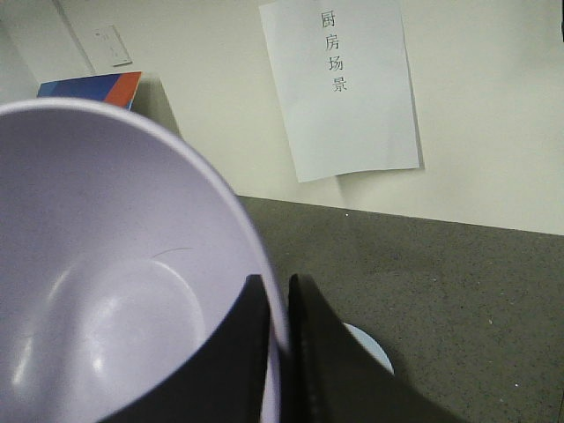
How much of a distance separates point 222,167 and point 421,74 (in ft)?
1.824

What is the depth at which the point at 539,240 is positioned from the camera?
0.658 metres

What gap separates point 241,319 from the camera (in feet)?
0.297

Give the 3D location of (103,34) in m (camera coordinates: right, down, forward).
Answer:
(-0.414, -0.371, 1.001)

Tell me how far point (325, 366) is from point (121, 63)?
108.2 cm

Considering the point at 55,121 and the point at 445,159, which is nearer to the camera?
the point at 55,121

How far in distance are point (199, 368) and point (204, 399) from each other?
0.033 feet

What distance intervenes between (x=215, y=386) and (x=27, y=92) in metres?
1.487

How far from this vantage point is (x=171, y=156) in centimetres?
13.2

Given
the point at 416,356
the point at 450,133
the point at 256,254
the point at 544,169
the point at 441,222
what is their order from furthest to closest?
the point at 441,222 → the point at 450,133 → the point at 544,169 → the point at 416,356 → the point at 256,254

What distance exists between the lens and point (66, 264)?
164 millimetres

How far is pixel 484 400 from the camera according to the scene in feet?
1.572

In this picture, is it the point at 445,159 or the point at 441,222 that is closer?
the point at 445,159

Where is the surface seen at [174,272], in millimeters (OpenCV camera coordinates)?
(-42, 28, 164)

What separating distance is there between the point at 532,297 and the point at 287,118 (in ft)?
1.479

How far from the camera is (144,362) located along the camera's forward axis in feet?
0.526

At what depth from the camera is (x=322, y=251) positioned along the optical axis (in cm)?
79.6

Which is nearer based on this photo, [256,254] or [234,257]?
[256,254]

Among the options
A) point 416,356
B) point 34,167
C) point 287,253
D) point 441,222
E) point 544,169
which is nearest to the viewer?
point 34,167

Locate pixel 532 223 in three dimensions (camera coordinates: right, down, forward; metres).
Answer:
(0.373, 0.039, 0.669)

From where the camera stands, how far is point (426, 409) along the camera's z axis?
0.061 meters

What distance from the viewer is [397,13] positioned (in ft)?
1.971

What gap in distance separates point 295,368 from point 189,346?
0.260ft
